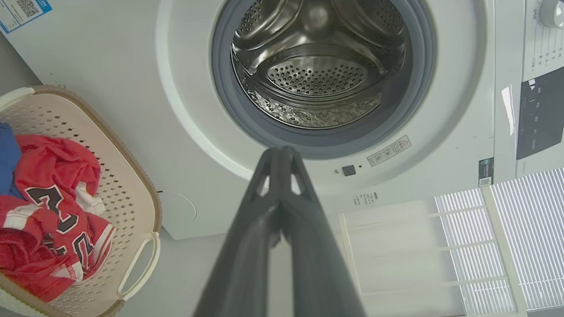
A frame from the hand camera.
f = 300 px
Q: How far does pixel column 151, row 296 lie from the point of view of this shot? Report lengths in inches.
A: roughly 26.7 inches
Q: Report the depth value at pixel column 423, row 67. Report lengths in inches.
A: roughly 17.0 inches
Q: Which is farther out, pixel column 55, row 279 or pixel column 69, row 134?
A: pixel column 69, row 134
